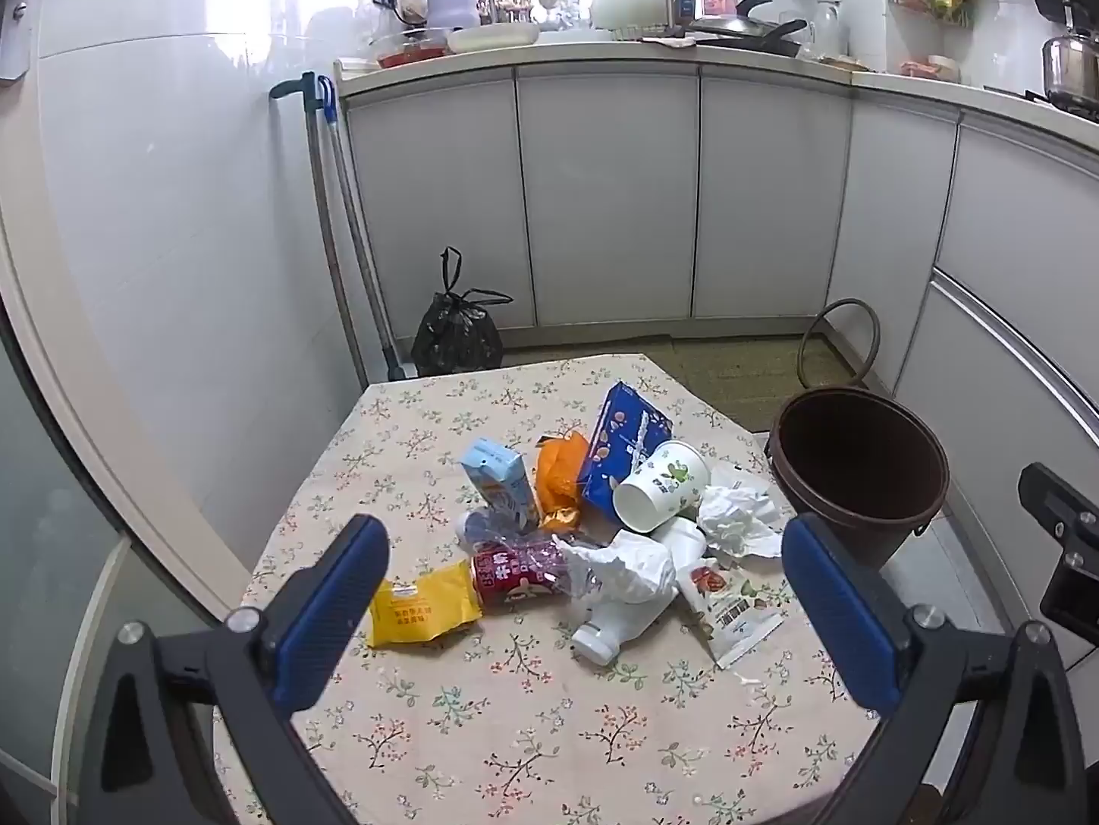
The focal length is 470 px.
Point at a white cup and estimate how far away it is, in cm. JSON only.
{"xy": [668, 484], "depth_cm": 41.3}
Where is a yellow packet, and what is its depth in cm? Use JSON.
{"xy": [406, 614], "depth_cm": 35.3}
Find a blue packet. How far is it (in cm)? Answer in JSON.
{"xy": [630, 429], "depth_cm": 51.6}
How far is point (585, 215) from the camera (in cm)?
100.6
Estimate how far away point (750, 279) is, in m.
1.12
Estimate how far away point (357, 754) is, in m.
0.27
